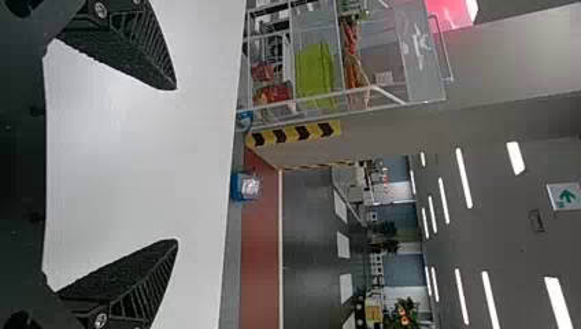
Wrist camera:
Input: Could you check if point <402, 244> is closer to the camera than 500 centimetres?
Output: nope
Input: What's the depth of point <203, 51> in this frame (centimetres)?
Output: about 48.8 centimetres
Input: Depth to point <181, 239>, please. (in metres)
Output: about 0.380 metres
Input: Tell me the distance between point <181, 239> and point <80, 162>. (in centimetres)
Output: about 15.8 centimetres
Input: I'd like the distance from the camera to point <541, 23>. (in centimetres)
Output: about 205.2 centimetres
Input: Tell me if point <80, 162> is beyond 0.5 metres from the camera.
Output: nope
